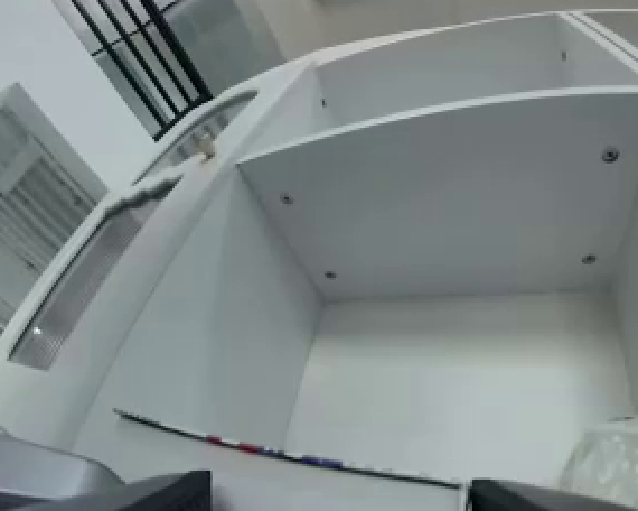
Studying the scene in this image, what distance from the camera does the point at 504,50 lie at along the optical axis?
439 millimetres

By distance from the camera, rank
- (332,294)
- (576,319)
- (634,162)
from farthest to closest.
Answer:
(332,294) → (576,319) → (634,162)

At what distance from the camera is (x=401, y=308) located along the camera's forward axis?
43.7 cm

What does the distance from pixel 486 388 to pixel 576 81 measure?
42.7 centimetres

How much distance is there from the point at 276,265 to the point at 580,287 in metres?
0.370

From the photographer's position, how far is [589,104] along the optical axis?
210 millimetres

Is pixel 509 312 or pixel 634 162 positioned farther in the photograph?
pixel 509 312

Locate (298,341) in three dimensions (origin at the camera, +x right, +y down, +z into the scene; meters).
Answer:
(-0.027, 0.112, 0.429)

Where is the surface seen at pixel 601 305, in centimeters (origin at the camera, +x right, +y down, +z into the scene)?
(33.1, 5.1, 32.1)

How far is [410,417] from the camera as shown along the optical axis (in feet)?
1.097

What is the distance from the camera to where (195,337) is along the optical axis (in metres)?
0.281

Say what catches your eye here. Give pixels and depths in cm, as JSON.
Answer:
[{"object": "book", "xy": [341, 509], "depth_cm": 9.6}]

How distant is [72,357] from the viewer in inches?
8.51

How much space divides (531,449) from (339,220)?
312 millimetres

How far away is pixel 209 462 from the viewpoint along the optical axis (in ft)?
0.342

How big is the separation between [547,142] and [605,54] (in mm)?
162

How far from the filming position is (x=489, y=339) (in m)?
0.358

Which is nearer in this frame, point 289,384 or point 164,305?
point 164,305
